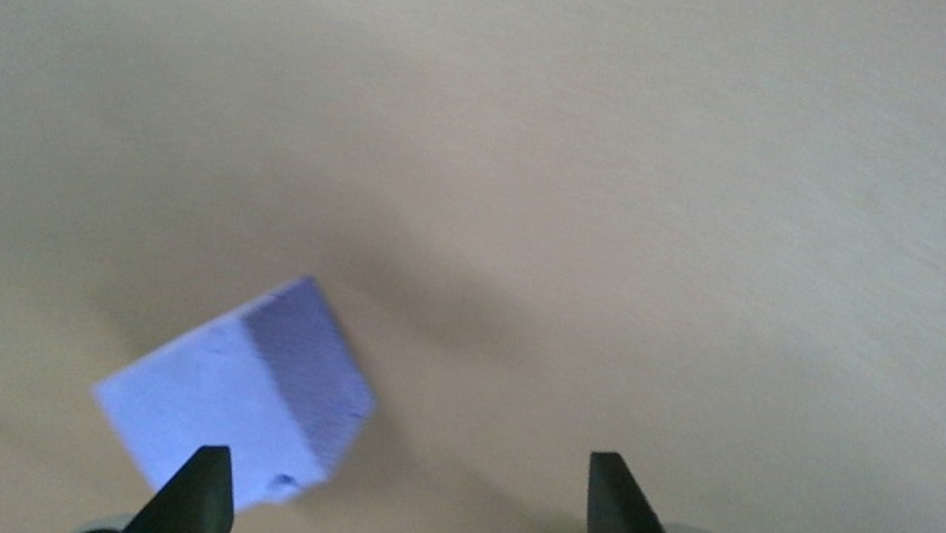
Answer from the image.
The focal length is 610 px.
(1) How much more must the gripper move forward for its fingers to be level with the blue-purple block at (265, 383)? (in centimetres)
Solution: 2.9 cm from the fingertips.
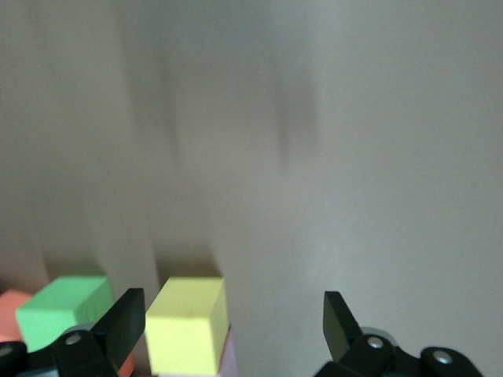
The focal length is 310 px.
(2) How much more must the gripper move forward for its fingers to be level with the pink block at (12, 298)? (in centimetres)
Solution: 16.4 cm from the fingertips.
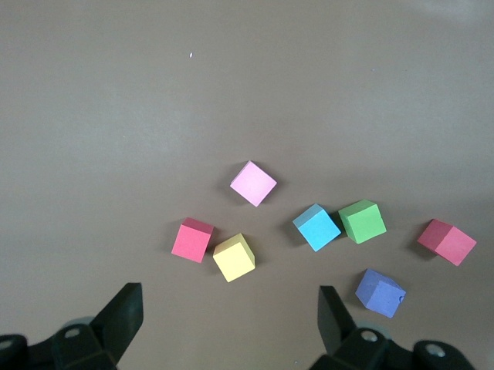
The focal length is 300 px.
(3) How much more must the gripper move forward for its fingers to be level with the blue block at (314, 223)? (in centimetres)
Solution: 39.9 cm from the fingertips.
